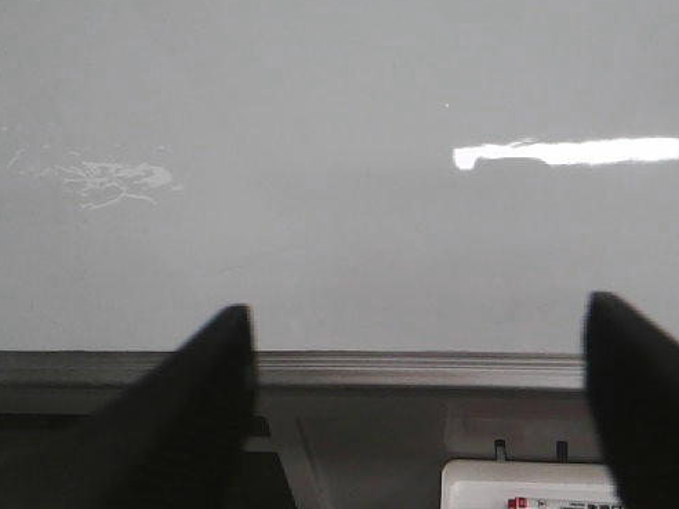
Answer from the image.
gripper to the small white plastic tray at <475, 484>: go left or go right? right
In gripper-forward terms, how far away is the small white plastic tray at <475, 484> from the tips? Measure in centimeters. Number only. 24.1
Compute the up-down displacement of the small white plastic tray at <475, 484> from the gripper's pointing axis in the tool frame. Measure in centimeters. 28.0 down
